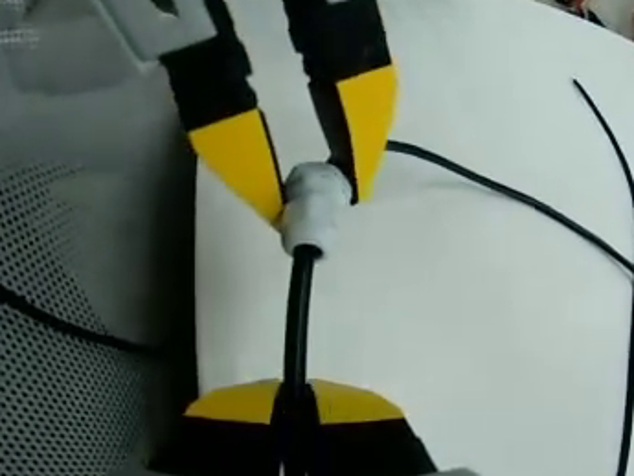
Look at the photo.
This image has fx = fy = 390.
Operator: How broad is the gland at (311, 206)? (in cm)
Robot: 1.8 centimetres.
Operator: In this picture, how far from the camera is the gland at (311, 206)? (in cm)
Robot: 11.7 centimetres.
